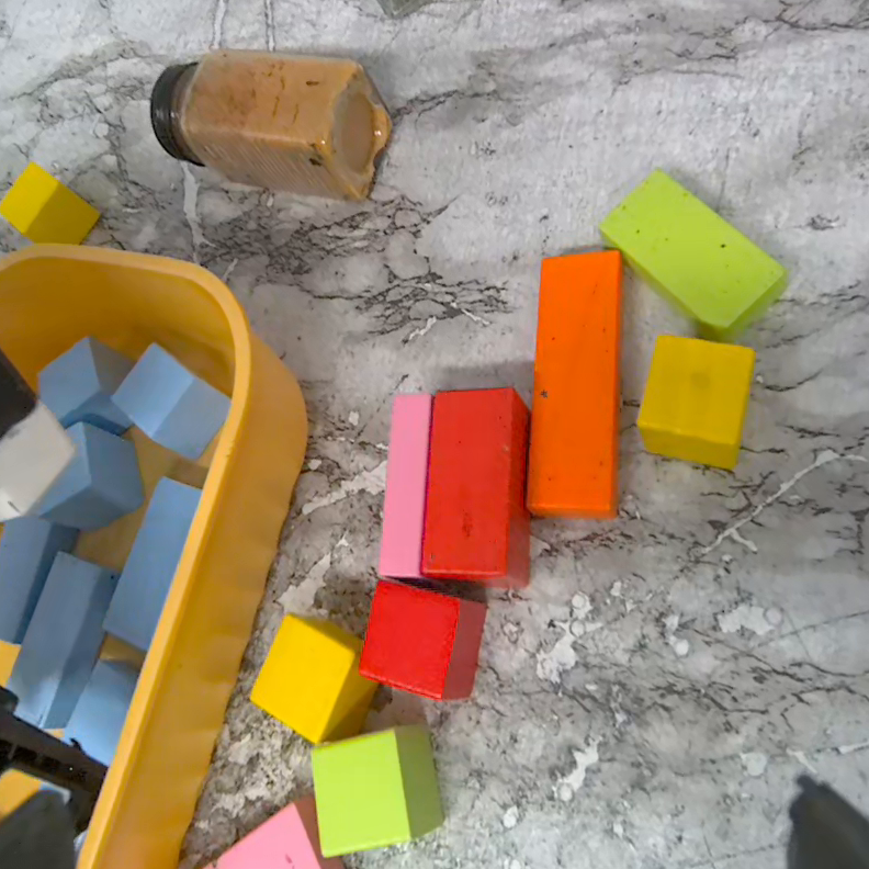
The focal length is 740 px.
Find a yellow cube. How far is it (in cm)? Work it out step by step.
Position in the image: (697, 391)
Opposite edges: (644, 391), (746, 409)
Size in pixels = √((746 - 644)² + (409 - 391)²) = 104 px
True size ≈ 3.0 cm
Depth = focal length × true size / size in pixels = 740 × 3.0 / 104 = 21.3 cm
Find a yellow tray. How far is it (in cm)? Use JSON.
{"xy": [46, 298], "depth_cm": 31.9}
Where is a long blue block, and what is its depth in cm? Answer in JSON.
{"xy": [32, 541], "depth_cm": 32.6}
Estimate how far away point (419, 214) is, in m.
0.329
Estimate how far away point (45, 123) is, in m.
0.453
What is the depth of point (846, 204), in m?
0.262
